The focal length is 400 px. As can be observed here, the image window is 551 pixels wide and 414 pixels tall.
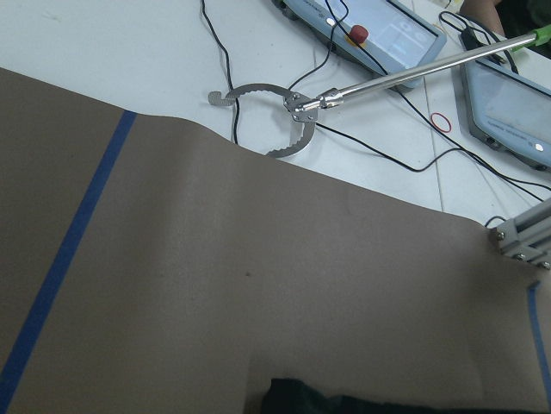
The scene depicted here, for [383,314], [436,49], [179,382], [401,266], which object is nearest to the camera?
[179,382]

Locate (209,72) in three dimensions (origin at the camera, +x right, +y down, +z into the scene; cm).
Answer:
(-8.9, -18.2, 53.5)

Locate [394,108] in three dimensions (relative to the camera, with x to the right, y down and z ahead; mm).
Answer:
(191, -162, 644)

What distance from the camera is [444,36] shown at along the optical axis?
2.476ft

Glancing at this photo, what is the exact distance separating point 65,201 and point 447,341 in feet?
1.012

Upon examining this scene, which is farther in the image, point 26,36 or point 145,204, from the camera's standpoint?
point 26,36

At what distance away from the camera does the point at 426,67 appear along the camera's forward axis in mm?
638

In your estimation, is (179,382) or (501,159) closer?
(179,382)

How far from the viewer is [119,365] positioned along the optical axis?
0.772 feet

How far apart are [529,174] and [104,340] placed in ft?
2.324

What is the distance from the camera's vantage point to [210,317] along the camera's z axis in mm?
268

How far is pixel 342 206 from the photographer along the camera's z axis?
35.6 cm

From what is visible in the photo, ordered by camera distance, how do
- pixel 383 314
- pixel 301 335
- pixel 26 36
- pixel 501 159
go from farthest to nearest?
pixel 501 159 → pixel 26 36 → pixel 383 314 → pixel 301 335

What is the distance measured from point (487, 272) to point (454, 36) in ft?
2.165

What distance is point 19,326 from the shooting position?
0.745 feet

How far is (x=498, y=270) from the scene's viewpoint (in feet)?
1.265

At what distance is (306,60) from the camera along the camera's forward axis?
624 mm

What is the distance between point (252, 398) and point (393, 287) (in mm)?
149

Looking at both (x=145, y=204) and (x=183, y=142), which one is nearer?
(x=145, y=204)

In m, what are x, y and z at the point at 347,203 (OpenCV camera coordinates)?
(0.064, -0.006, 0.361)

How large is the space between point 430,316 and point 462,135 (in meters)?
0.444

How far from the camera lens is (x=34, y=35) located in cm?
46.4

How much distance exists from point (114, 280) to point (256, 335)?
10.1 cm
